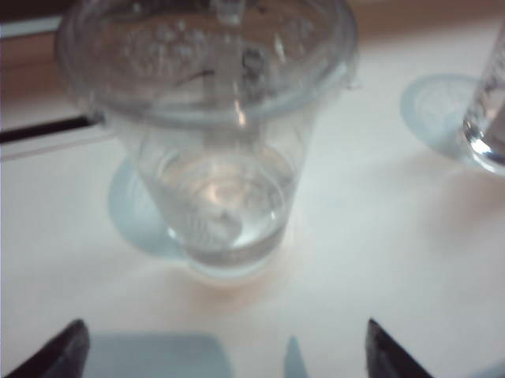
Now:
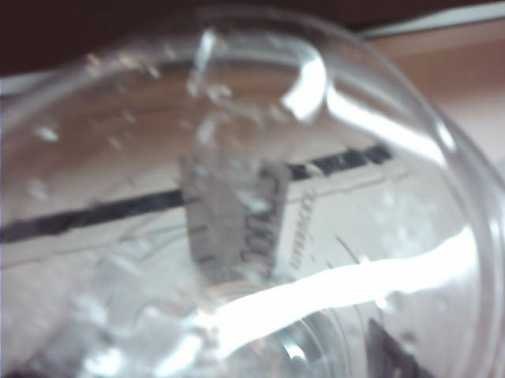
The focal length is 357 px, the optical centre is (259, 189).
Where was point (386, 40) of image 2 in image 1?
out of view
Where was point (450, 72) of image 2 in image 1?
[393, 18]
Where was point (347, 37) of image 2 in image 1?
out of view
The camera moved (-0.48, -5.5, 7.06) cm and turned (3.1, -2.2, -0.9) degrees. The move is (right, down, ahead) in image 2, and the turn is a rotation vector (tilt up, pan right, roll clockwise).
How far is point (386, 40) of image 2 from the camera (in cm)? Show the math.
Same point in image 1: out of view, so can't triangulate
Depth ≈ 32.7 cm
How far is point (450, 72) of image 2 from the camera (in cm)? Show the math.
Same point in image 1: (393, 18)
Lens distortion: small
Corrected for the turn = (393, 18) rotated by (-3.1, 2.2, 0.9) degrees = (408, 41)
Parallax in x = 408 - 450 = -42 px
Pixels from centre = 408 - 259 = 149 px
Depth = (focal length × move right - pixels from centre × move ahead) / parallax = (357 × (-0.48) - 149 × 7.06) / (-42) = (-171.36 - 1051.94) / (-42) = -1223.3 / (-42) = 29.1 cm
